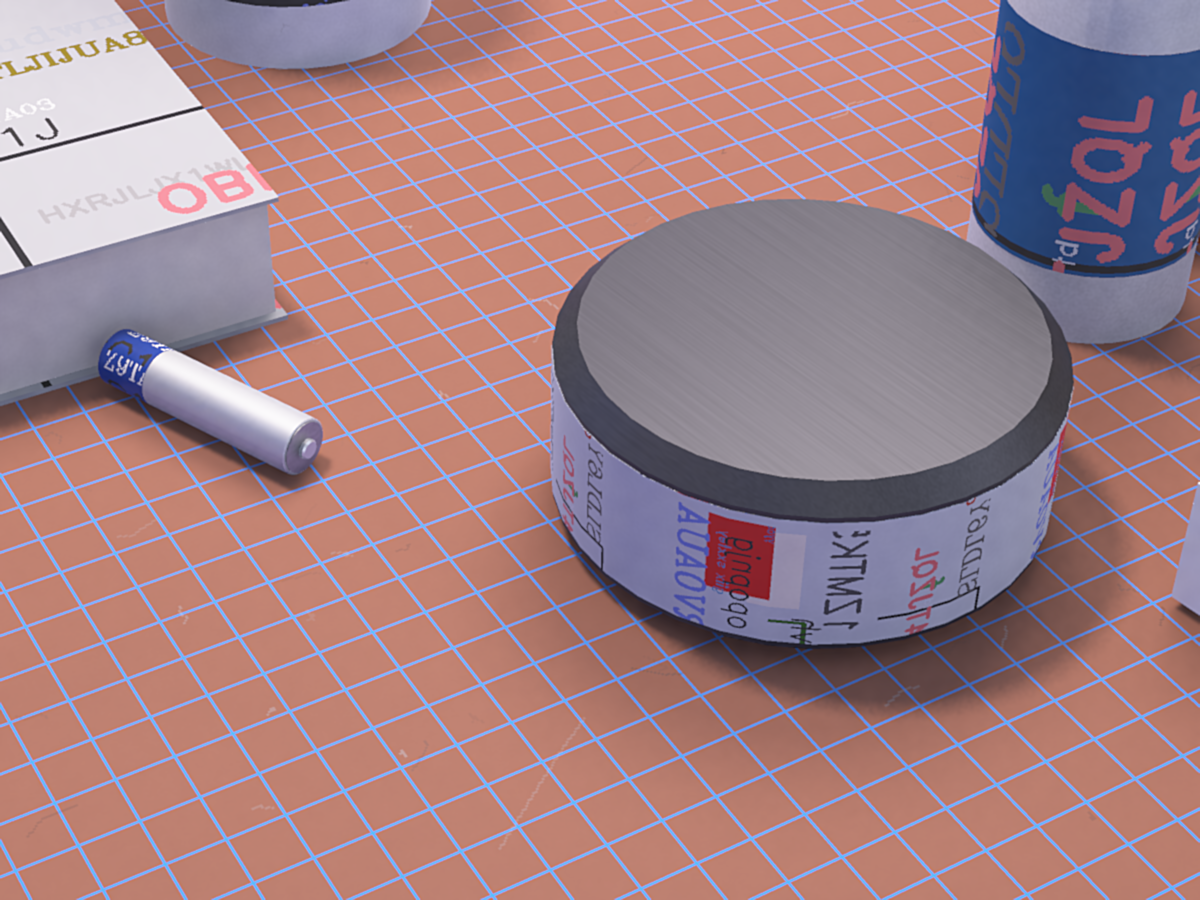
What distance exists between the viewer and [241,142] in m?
0.49

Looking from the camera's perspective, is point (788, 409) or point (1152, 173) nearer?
point (788, 409)

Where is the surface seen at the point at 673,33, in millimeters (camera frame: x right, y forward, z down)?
(16, 528, -93)

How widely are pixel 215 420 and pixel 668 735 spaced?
4.02 inches

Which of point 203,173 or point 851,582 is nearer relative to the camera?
point 851,582

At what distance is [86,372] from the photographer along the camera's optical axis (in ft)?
1.40

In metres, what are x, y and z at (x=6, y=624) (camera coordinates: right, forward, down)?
(-0.095, 0.376, 0.028)

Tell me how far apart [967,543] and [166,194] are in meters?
0.16

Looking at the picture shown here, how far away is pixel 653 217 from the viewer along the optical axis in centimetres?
47.0

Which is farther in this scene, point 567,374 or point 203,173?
point 203,173

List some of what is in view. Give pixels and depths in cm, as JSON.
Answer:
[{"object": "can", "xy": [807, 422], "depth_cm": 36.4}]

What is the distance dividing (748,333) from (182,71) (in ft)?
0.60

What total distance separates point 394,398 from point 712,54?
5.50 inches

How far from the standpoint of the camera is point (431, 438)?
1.360 feet

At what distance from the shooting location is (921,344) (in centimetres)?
38.0

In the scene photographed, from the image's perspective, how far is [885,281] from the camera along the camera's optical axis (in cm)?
39.4

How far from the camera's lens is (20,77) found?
0.46 m

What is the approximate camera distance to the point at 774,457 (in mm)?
357
